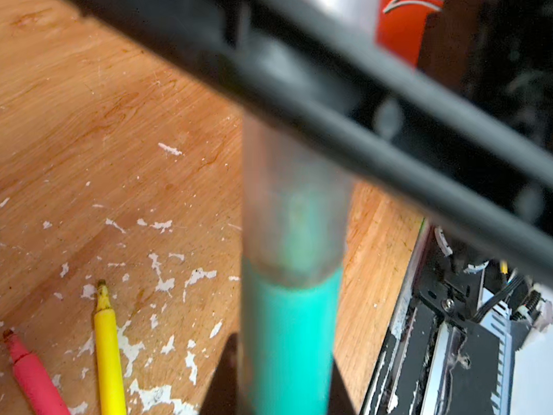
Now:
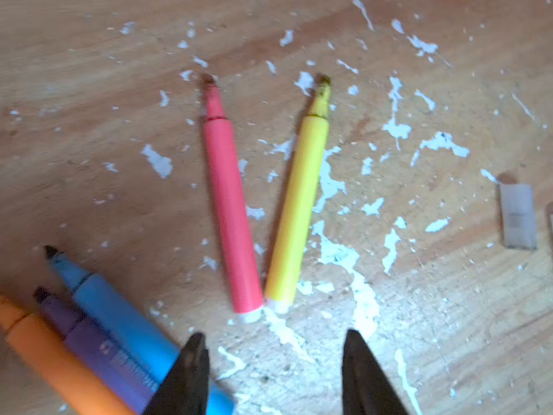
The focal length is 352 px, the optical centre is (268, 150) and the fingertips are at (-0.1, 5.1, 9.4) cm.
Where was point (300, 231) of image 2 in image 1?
[116, 401]
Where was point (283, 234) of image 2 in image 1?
[105, 411]
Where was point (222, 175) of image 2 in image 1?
[40, 400]
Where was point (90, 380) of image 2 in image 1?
out of view
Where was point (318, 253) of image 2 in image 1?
[140, 405]
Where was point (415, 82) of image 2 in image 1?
[166, 249]
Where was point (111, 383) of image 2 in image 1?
out of view
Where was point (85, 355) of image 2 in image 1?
out of view
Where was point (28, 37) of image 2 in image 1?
out of view
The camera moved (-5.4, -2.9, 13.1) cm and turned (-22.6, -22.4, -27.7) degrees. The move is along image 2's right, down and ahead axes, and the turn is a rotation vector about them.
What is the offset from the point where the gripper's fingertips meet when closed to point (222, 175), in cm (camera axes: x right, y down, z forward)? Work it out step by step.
Same point in image 1: (40, 400)
Lens distortion: small, but non-square pixels can throw off triangulation
Estimated depth ≈ 18.6 cm
Right of the camera = (x - centre x) · depth / focal length = (222 - 268) · 18.6 / 352 = -2.4 cm
Down from the camera = (y - centre y) · depth / focal length = (175 - 150) · 18.6 / 352 = 1.3 cm
From the fingertips = (right, down, depth) - fingertips = (-2.4, 1.3, 18.6) - (-0.1, 5.1, 9.4) = (-2.3, -3.8, 9.2) cm
Between the fingers? no
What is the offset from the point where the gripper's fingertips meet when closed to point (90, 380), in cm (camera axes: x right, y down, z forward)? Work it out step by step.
Same point in image 1: out of view, so can't triangulate
Estimated depth ≈ 16.3 cm
Right of the camera ≈ -8.3 cm
Down from the camera ≈ 10.0 cm
From the fingertips = (right, down, depth) - fingertips = (-8.3, 10.0, 16.3) - (-0.1, 5.1, 9.4) = (-8.2, 4.9, 6.9) cm
Between the fingers? no
